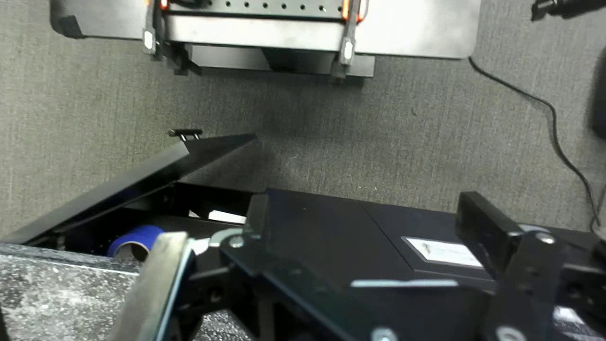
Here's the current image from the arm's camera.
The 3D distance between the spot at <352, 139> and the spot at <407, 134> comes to 0.20 m.
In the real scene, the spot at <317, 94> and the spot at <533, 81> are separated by 0.79 m, point to point.
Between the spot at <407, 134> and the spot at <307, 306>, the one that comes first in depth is the spot at <307, 306>.
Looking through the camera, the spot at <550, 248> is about 0.11 m away.
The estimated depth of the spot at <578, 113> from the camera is 1.28 m.
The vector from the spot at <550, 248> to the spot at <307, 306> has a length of 0.08 m.
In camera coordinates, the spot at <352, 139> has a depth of 1.29 m.
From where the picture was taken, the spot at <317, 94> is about 1.28 m away.
